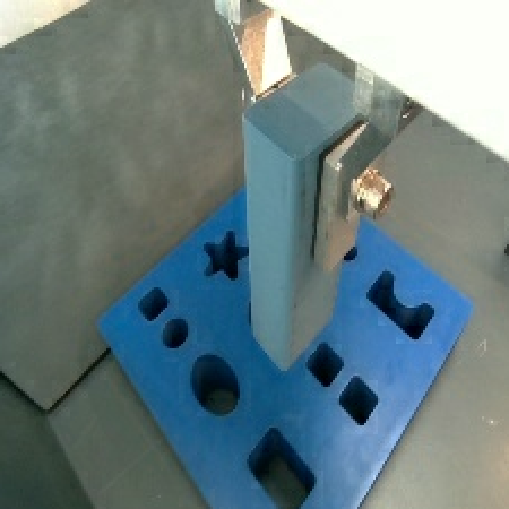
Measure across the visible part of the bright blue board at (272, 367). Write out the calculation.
Real size ≈ 23.4 cm
Opposite edges: (149, 272), (389, 458)
Size in the image = √((389 - 149)² + (458 - 272)²) = 304 px
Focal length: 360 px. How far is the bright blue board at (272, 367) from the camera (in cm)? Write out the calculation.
Depth = focal length × real size / size in the image = 360 × 23.4 / 304 = 27.7 cm
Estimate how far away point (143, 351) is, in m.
0.289
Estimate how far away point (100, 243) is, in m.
0.339
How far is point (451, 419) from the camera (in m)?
0.304
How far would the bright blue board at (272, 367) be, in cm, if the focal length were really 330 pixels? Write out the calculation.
Depth = focal length × real size / size in the image = 330 × 23.4 / 304 = 25.4 cm
